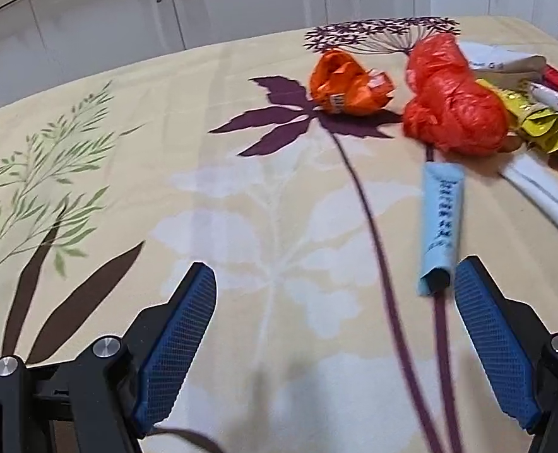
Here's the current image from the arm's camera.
Can you tell if the floral cloth at (140, 199) is more than 600 mm away from the camera? no
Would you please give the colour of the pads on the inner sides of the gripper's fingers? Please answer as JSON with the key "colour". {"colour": "blue"}
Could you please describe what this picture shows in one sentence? A two-fingered gripper is open over a cream surface with a plant and flower pattern, where a slim light blue packet lies near crumpled orange, red and yellow plastic items.
Tell me the distance from the viewpoint to the red plastic bag at (456, 111). Use millimetres. 185 mm
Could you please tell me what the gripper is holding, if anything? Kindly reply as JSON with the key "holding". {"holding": null}
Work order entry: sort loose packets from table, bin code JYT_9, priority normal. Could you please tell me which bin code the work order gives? The bin code is JYT_9.
